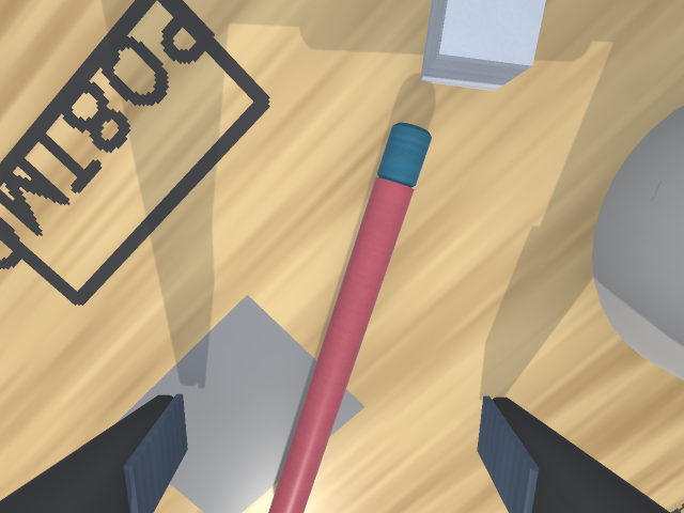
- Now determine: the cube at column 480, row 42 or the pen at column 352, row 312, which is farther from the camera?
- The pen.
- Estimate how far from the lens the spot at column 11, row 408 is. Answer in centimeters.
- Approx. 11.2 centimeters.
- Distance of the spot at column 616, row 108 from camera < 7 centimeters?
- No.
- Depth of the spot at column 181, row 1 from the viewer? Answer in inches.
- Approx. 3.6 inches.
